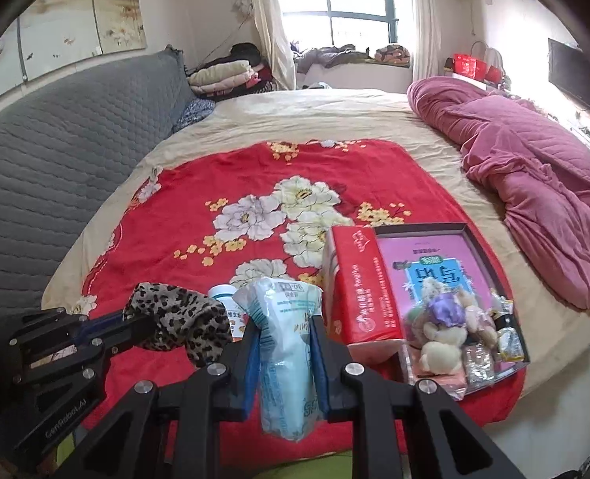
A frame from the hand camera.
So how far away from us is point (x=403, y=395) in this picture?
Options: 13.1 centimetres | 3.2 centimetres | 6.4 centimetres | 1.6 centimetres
6.4 centimetres
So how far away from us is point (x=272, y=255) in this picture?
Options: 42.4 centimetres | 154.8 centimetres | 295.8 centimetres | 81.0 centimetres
42.4 centimetres
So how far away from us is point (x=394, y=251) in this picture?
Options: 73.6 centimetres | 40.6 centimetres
40.6 centimetres
